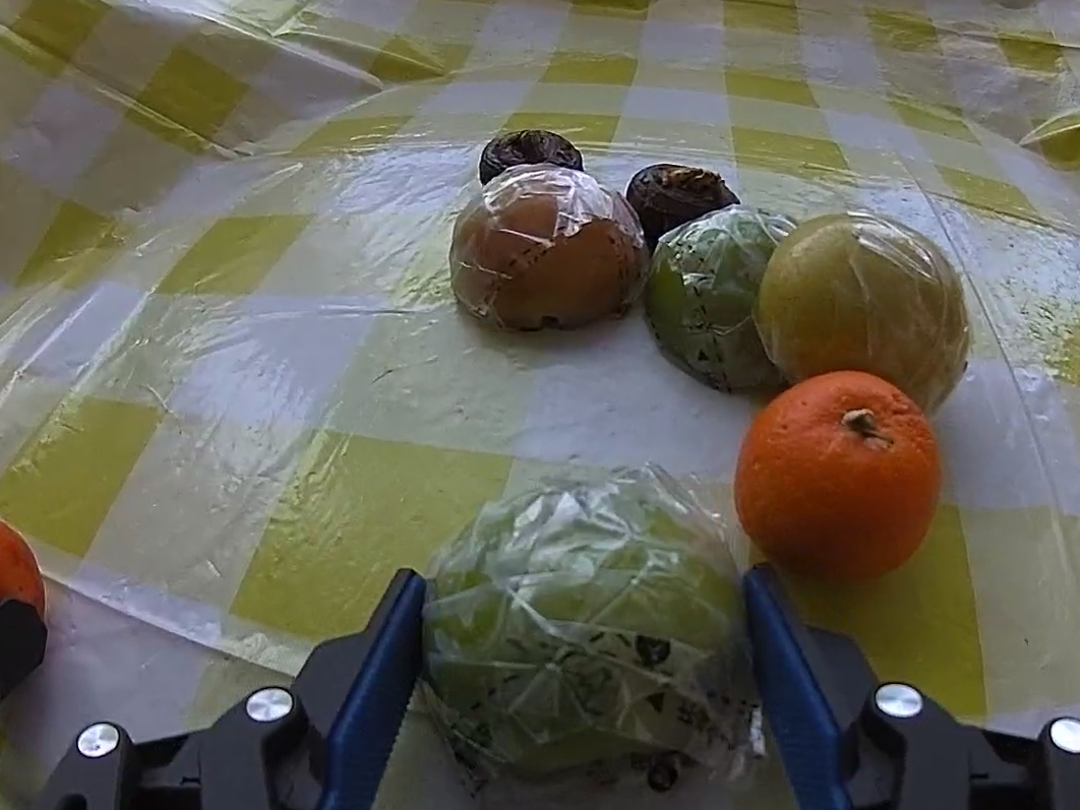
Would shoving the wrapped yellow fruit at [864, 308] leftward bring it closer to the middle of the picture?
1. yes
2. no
1.
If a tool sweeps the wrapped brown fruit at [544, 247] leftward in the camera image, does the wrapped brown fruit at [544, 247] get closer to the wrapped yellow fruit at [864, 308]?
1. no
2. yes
1.
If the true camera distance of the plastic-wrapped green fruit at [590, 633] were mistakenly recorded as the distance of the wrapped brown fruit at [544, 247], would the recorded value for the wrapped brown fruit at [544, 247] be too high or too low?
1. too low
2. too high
1.
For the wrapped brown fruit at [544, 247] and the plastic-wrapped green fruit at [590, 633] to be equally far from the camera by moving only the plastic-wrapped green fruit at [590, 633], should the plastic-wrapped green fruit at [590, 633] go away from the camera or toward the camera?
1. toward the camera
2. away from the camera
2.
